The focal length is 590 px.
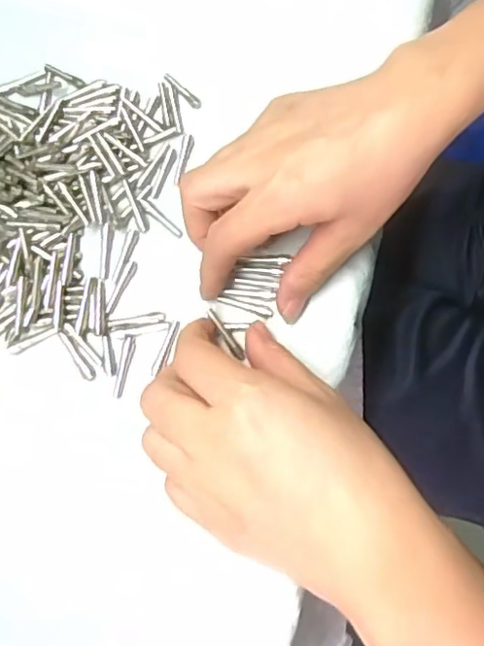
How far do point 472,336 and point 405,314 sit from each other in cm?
5.2

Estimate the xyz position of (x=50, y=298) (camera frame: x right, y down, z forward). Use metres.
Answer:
(-0.097, -0.016, 0.324)

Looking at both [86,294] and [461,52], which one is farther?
[86,294]

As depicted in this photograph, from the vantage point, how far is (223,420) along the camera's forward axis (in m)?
0.24

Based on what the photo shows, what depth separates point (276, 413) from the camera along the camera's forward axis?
23.6 centimetres

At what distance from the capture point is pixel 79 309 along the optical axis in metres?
0.32

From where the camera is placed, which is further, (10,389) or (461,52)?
(10,389)

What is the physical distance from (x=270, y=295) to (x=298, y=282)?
24mm

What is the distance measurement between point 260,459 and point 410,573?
0.220 ft

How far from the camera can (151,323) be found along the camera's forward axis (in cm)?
31.6

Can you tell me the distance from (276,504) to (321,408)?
0.04m

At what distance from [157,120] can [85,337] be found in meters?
0.12

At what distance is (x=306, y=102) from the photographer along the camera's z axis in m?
0.26

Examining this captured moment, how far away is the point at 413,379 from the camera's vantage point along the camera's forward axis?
38.9cm

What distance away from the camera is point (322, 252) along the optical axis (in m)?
0.27

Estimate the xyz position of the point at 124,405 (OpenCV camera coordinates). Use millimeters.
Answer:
(-56, 37, 317)

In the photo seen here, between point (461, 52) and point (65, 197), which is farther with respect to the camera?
point (65, 197)

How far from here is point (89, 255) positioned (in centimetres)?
32.7

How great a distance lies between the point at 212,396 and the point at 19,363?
12.6cm

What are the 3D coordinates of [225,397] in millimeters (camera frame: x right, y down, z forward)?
(-5, 27, 244)

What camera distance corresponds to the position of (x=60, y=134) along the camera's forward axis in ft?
1.08
